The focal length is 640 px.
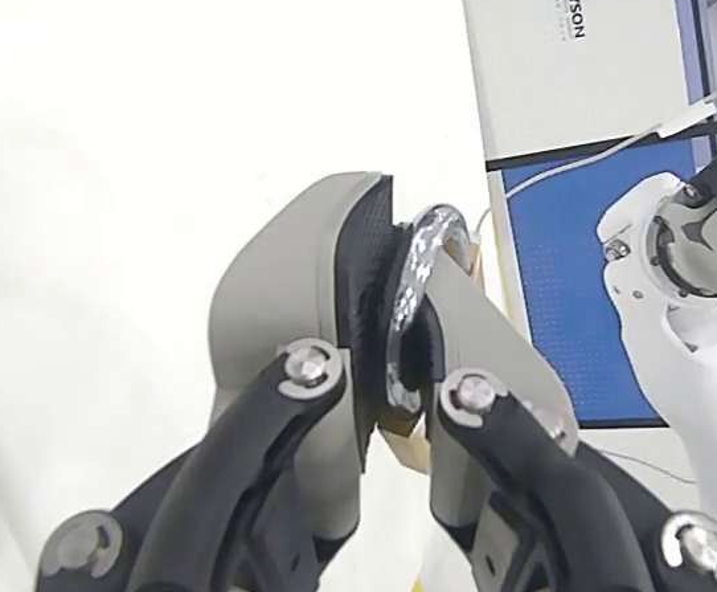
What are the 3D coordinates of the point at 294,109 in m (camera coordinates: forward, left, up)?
(0.317, 0.033, 0.095)

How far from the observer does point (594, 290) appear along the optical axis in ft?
10.94

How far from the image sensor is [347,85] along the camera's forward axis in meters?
0.38

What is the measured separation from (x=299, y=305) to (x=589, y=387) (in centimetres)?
379.7

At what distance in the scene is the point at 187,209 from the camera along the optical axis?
24.1 centimetres

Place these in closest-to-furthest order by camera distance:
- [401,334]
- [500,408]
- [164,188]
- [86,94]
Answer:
[500,408]
[401,334]
[86,94]
[164,188]

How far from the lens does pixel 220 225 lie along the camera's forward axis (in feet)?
0.85

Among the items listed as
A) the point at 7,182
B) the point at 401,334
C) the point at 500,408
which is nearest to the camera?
the point at 500,408

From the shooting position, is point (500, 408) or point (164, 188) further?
point (164, 188)

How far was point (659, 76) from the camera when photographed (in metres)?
2.79

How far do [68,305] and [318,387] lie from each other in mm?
131

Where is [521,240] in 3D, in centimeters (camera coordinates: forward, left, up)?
(338.5, -89.0, 30.1)

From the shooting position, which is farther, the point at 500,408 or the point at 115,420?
the point at 115,420

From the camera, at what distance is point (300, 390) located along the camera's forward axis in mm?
89

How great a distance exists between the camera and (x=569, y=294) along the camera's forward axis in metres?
3.41

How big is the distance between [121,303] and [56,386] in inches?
1.33

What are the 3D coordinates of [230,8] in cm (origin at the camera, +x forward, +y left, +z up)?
(27.0, 5.6, 12.6)

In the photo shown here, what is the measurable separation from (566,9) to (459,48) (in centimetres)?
261.8

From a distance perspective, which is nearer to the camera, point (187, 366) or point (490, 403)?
point (490, 403)

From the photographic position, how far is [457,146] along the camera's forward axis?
0.62 m

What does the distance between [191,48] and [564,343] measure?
139.83 inches

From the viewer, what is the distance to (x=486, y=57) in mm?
3097

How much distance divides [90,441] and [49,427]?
0.65 inches
